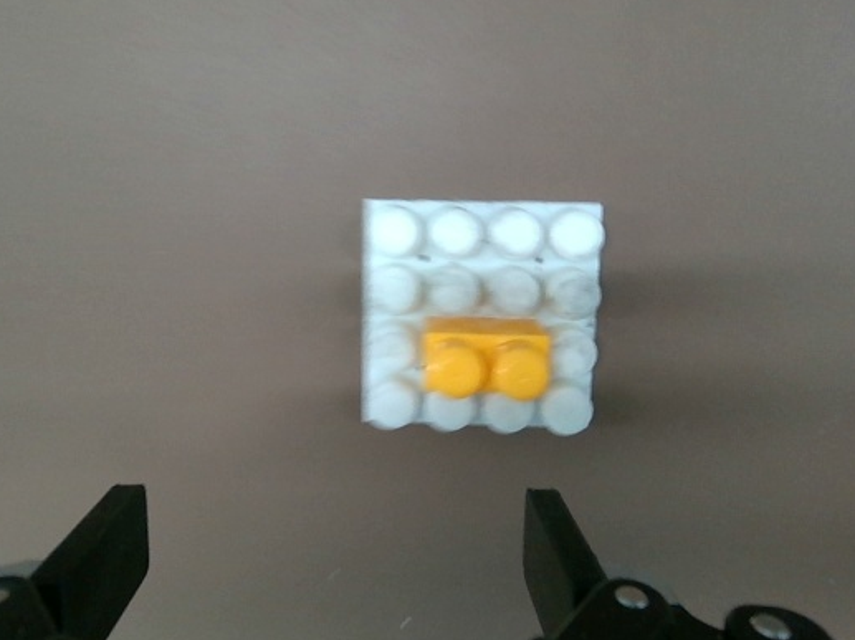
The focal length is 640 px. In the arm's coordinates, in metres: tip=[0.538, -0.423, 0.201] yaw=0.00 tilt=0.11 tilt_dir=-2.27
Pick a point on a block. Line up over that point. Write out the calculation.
Block: at (487, 361)
Spot straight below the gripper: (385, 312)
Gap right in the image ~ 0.053 m
Gap up in the image ~ -0.017 m
Image right, in the arm's axes = (cos(yaw), sin(yaw)) = (cos(0.00), sin(0.00)) = (1.000, 0.000)
Image up, in the arm's axes = (-sin(yaw), cos(yaw)) = (0.000, 1.000)
Move = gap right * image right + gap up * image up = 0.053 * (1.000, 0.000) + (-0.017) * (0.000, 1.000) = (0.053, -0.017) m
Target = tip + move = (0.538, -0.423) + (0.053, -0.017) = (0.591, -0.440) m
Distance to move = sqrt(0.053**2 + (-0.017)**2) = 0.056 m
Lined up to begin with (within 0.02 m)? 0.056 >= 0.02, so no
